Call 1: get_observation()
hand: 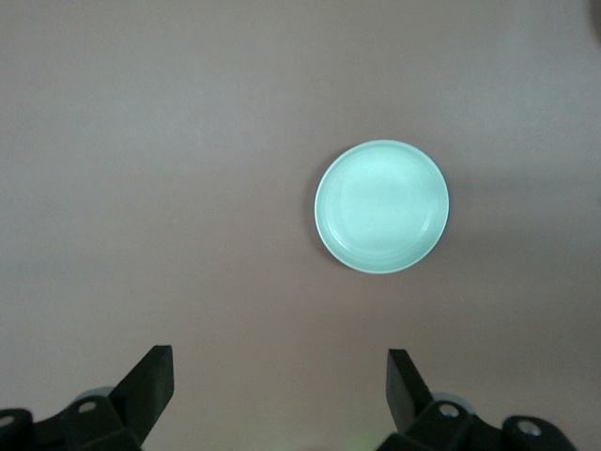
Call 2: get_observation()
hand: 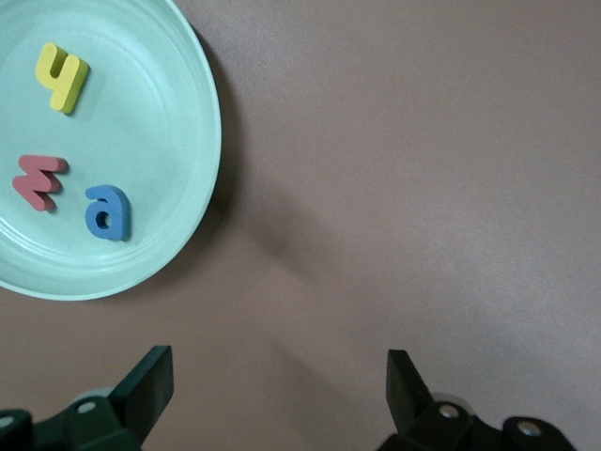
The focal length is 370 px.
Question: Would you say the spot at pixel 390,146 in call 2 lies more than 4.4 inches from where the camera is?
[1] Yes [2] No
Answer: [1] Yes

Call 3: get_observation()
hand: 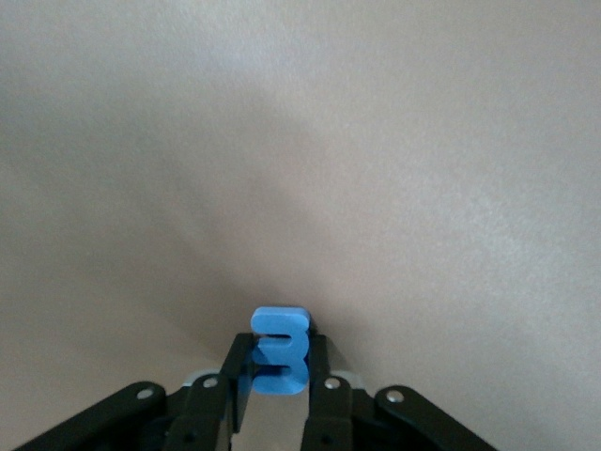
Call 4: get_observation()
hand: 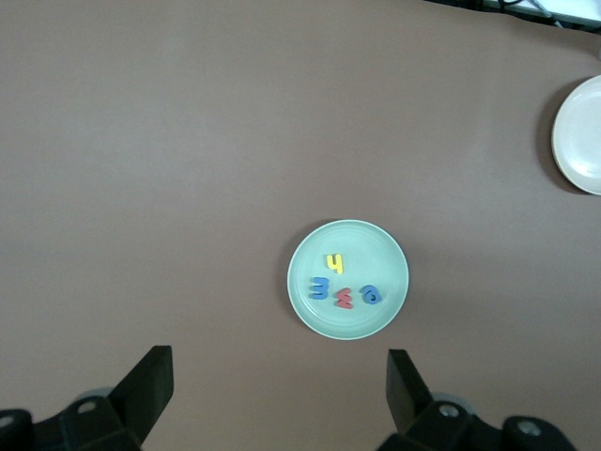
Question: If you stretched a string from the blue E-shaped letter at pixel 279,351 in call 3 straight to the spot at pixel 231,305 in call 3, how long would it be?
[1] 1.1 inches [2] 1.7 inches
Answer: [1] 1.1 inches

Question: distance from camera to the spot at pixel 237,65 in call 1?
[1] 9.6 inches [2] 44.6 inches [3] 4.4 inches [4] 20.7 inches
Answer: [4] 20.7 inches

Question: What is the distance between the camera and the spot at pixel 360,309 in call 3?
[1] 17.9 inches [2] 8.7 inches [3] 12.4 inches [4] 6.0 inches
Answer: [4] 6.0 inches

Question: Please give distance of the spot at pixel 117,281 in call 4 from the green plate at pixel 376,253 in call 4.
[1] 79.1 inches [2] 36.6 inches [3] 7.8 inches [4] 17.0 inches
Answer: [4] 17.0 inches

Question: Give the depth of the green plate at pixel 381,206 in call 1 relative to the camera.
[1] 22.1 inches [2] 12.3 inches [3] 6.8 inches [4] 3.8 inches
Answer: [1] 22.1 inches

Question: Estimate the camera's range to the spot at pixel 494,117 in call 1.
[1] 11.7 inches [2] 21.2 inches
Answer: [2] 21.2 inches

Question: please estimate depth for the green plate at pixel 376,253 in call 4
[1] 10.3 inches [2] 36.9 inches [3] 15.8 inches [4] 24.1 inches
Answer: [4] 24.1 inches

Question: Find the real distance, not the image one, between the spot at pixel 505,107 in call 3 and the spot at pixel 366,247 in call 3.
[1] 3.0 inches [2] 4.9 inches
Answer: [1] 3.0 inches

